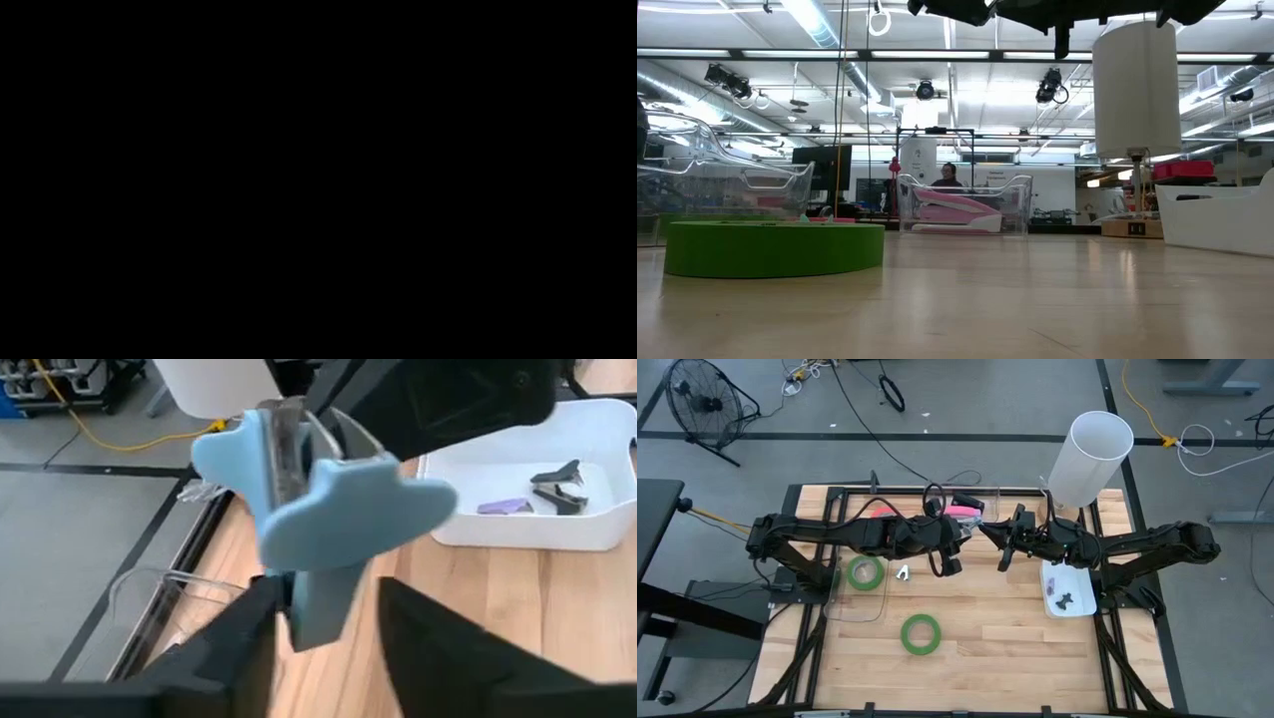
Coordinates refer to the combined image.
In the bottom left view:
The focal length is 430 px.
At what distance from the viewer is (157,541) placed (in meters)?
1.87

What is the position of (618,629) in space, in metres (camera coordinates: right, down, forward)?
(0.255, 0.077, 0.385)

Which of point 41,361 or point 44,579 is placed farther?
point 41,361

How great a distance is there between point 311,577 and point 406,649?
0.02 meters

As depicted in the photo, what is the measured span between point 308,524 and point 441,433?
63mm

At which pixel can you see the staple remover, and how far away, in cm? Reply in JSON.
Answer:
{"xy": [308, 500], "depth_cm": 7.6}

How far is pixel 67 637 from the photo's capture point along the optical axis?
165.1cm

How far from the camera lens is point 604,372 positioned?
0.58m

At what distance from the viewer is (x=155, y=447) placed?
7.712 feet

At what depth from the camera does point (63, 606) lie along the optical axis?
1756mm

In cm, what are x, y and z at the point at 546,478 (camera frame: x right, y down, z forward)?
(24.1, -6.4, 46.9)

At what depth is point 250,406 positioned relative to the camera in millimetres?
434

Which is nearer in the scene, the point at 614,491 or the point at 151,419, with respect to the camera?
the point at 614,491

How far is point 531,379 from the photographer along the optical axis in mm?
123

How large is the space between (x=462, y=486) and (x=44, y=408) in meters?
3.30

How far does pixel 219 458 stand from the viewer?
9.7 cm

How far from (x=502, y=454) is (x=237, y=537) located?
0.34m

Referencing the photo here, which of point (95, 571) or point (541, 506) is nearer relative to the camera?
point (541, 506)
